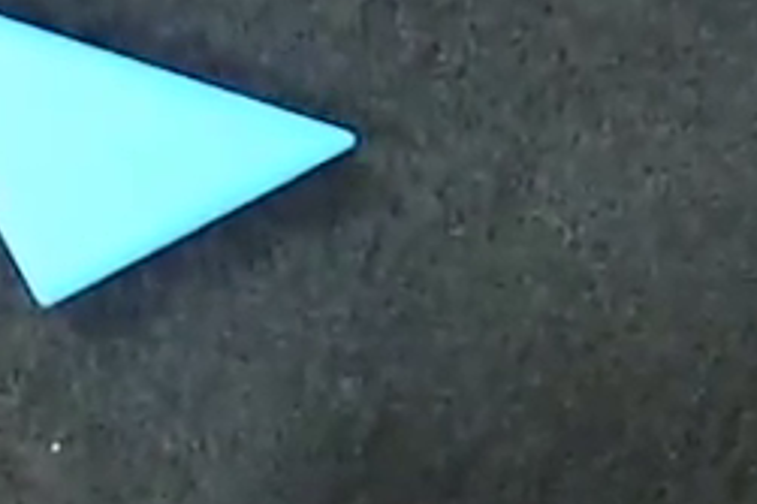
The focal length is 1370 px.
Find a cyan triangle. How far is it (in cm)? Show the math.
Position in the image: (95, 134)
Edges: (33, 294), (113, 53)
Apparent size = √((113 − 33)² + (294 − 53)²) = 254 px
Real size ≈ 2.4 cm
Depth = focal length × real size ÷ apparent size = 1370 × 2.4 ÷ 254 = 12.9 cm
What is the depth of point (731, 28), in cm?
13.8
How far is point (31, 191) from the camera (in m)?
0.130
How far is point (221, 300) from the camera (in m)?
0.141
